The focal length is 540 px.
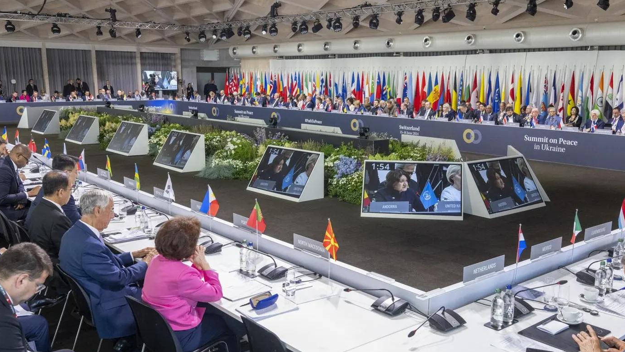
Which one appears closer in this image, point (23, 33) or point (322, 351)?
point (322, 351)

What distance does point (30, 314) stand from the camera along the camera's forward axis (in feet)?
12.1

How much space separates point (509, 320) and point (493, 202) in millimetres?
4945

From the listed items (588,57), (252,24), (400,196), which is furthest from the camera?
(252,24)

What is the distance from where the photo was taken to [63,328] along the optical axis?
4719 millimetres

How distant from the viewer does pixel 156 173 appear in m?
11.5

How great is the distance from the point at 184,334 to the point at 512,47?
630 inches

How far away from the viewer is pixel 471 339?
2.83 metres

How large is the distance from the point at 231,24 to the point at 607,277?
21.6m

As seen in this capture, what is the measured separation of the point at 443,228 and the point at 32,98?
66.5ft

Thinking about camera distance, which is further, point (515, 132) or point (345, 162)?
point (515, 132)

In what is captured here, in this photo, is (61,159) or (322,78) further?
(322,78)

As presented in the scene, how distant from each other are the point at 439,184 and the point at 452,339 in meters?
4.94

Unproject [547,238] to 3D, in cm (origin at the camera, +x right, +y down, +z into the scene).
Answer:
(297, 78, 664)

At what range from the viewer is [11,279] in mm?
2438

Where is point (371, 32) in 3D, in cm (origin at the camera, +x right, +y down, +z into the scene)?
(227, -549, 2107)

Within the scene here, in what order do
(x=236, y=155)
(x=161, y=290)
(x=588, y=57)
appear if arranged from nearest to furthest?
(x=161, y=290) → (x=236, y=155) → (x=588, y=57)

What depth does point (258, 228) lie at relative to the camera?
4226 mm

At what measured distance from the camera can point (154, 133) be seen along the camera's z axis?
46.8ft

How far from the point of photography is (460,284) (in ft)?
11.0

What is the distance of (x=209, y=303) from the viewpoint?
343 cm

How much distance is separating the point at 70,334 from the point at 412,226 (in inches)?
173

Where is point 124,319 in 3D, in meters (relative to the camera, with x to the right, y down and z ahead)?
(-1.25, 0.96, 3.69)
